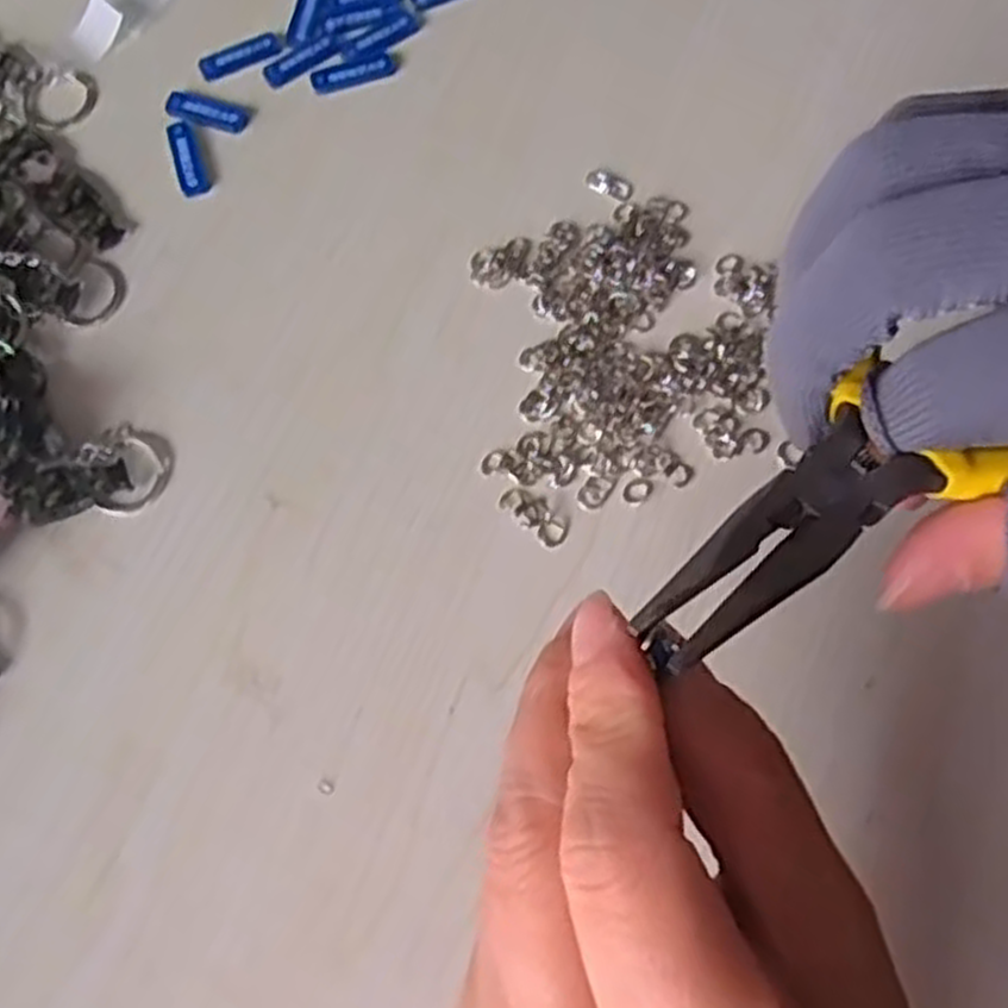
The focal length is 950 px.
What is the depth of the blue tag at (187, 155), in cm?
32.9
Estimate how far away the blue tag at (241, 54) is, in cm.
34.1
